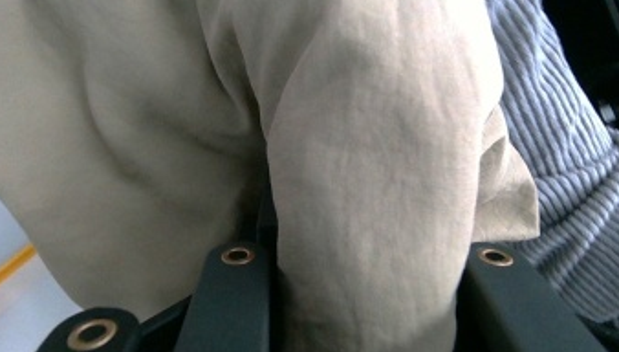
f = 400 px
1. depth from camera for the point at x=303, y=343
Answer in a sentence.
The point at x=303, y=343 sits 7.0 cm from the camera.
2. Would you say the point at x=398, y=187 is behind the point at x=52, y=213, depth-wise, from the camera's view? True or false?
false
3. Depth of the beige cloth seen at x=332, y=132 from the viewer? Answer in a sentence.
Judging by eye, the beige cloth seen at x=332, y=132 is 6.7 cm from the camera.
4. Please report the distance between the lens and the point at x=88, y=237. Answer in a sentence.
Along the camera's viewing axis, the point at x=88, y=237 is 10.8 cm out.
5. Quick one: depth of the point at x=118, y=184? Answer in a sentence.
The estimated depth of the point at x=118, y=184 from the camera is 11.0 cm.
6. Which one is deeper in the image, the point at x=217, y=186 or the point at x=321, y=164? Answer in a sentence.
Between the point at x=321, y=164 and the point at x=217, y=186, the object deeper in the scene is the point at x=217, y=186.
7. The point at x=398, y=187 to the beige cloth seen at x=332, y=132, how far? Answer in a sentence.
In the real scene, the point at x=398, y=187 and the beige cloth seen at x=332, y=132 are separated by 1.4 cm, point to point.
